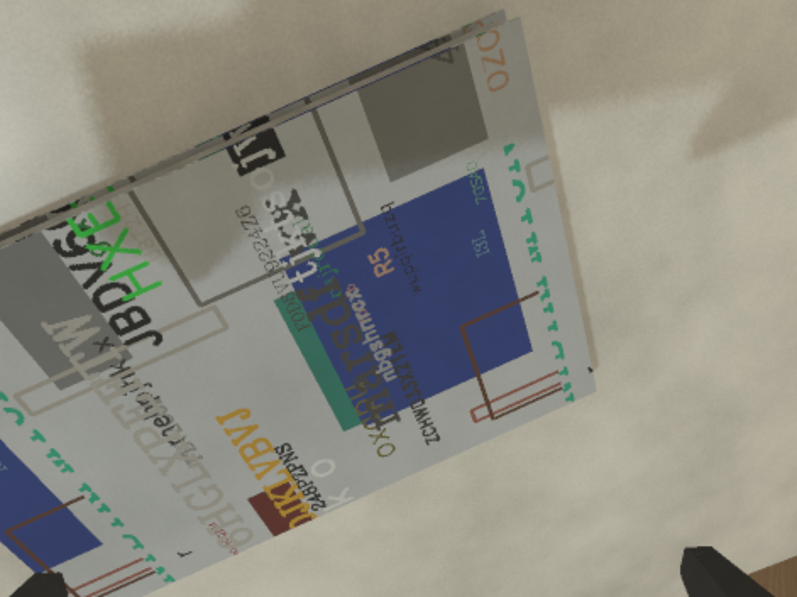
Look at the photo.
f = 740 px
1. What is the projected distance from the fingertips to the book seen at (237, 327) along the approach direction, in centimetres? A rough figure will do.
7 centimetres
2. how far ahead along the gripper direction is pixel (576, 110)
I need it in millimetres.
98 millimetres
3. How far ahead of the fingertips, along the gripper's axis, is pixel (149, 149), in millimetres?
74 millimetres
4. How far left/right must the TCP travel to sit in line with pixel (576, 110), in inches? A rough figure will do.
2 inches to the right
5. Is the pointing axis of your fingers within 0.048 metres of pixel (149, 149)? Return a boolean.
false
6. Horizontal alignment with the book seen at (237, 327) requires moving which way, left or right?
left
